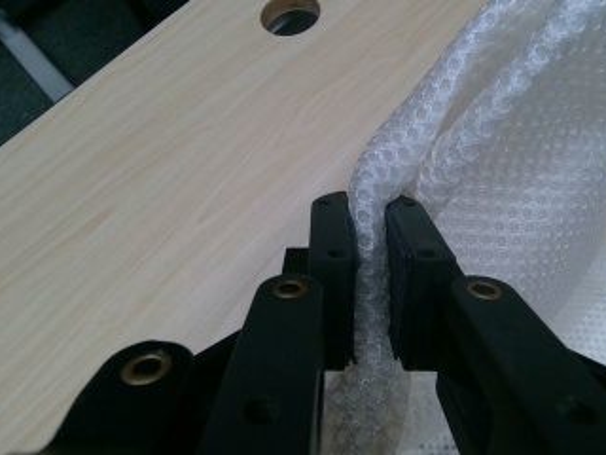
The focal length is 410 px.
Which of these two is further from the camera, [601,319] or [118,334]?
[118,334]

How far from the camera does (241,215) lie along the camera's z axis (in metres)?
0.270

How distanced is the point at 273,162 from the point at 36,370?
0.623 ft

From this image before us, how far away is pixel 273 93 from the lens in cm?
30.6

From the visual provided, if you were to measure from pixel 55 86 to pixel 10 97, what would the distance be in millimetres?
172

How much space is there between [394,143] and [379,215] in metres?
0.019

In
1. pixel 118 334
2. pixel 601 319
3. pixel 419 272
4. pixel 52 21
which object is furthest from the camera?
pixel 52 21

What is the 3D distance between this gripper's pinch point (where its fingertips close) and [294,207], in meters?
0.157

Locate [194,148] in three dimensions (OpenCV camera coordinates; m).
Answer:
(-0.076, -0.056, 0.298)

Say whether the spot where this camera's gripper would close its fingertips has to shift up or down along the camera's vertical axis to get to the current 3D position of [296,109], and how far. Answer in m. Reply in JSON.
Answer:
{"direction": "up", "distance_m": 0.093}

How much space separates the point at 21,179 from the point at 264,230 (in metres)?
0.189

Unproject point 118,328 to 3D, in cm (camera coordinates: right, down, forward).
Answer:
(-11.0, 6.1, 25.4)

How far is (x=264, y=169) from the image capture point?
281 millimetres

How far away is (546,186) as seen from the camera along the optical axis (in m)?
0.146

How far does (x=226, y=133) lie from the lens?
29.9 centimetres

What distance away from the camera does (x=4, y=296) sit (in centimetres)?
27.6

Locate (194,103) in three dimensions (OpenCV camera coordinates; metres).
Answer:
(-0.081, -0.093, 0.315)

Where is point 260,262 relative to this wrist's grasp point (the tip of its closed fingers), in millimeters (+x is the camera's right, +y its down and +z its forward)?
(-44, 14, 143)

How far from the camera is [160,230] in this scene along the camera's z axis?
0.907 feet

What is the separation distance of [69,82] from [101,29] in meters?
0.241

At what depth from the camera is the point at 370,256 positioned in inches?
3.87

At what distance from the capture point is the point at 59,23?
1.554 meters

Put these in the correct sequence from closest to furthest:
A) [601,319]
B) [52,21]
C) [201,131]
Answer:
[601,319] → [201,131] → [52,21]

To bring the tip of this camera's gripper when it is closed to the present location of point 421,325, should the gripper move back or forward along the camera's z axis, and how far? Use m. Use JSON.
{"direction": "back", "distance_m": 0.033}

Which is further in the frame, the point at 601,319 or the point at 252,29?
the point at 252,29

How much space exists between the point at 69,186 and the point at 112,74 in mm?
101

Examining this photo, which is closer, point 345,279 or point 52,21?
point 345,279
